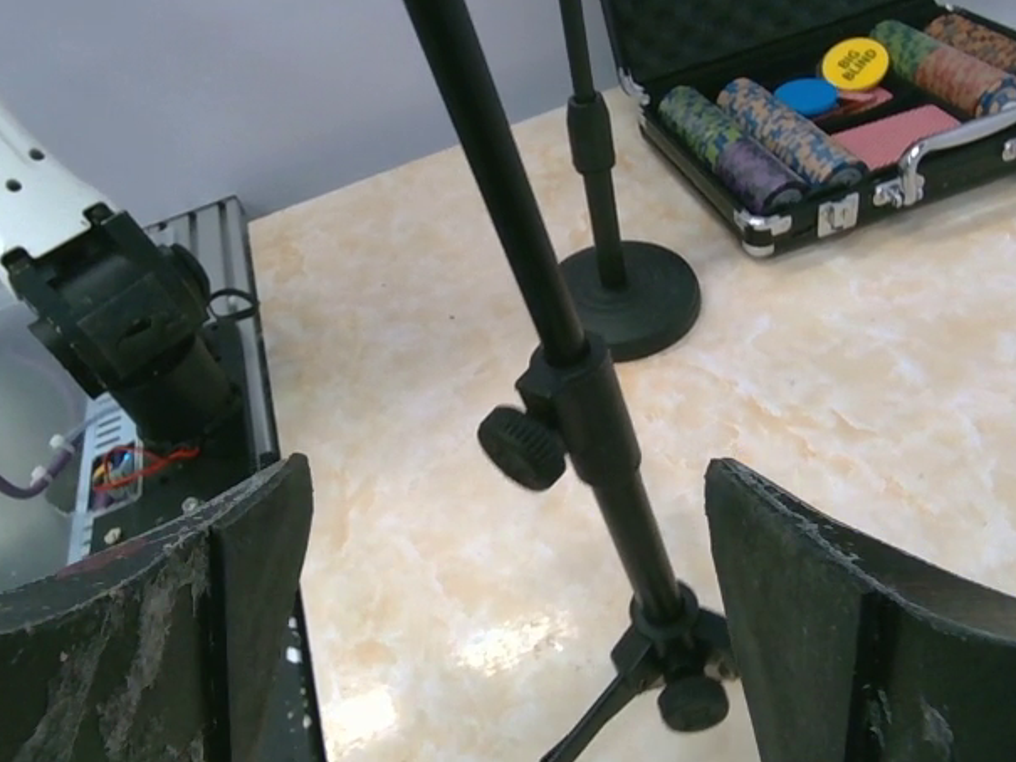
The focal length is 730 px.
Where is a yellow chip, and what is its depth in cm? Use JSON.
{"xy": [855, 59], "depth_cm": 59.5}
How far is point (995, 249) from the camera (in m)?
0.463
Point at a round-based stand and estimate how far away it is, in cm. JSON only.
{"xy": [644, 314], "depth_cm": 46.3}
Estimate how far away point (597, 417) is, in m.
0.170
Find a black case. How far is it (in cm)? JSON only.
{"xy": [707, 24], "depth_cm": 62.2}
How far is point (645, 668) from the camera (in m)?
0.228
